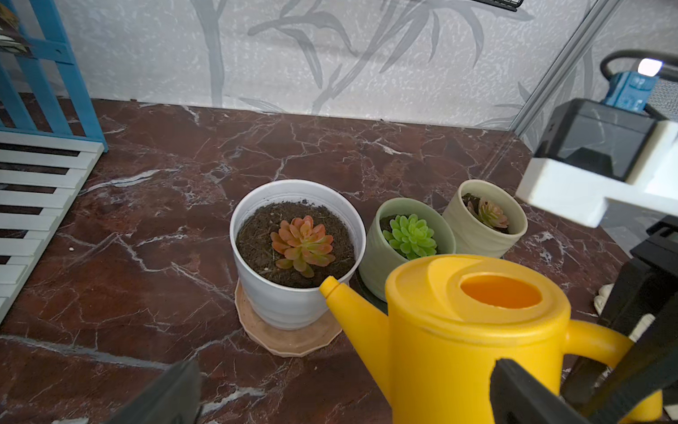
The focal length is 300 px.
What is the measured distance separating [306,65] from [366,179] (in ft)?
0.83

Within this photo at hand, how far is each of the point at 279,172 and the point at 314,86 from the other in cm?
23.2

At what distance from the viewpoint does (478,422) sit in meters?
0.14

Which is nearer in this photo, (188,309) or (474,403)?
(474,403)

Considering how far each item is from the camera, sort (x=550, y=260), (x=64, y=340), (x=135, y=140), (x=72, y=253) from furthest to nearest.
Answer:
(x=550, y=260) → (x=135, y=140) → (x=72, y=253) → (x=64, y=340)

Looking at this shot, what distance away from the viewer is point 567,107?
12.4 cm

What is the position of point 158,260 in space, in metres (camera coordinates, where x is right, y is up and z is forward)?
(-0.215, -0.054, 0.363)

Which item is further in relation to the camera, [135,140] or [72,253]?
[135,140]

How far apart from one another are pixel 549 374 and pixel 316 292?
164 millimetres

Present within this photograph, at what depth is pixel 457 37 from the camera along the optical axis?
64.6 cm

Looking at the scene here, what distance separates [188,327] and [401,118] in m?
0.63

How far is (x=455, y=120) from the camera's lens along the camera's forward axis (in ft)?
2.65

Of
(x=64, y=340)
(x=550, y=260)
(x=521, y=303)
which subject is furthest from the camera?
(x=550, y=260)

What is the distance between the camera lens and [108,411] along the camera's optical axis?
0.882 feet

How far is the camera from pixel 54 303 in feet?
1.02

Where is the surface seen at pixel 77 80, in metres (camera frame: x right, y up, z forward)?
(-0.319, 0.150, 0.368)

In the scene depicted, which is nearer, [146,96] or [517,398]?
[517,398]

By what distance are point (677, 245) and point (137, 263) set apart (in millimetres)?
453

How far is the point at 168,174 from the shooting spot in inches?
17.61

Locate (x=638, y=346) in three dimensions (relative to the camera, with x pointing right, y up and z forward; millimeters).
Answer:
(130, -55, 130)

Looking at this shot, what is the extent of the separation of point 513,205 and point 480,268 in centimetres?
31.0

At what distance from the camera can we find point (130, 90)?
0.54 metres

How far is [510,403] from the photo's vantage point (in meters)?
0.08
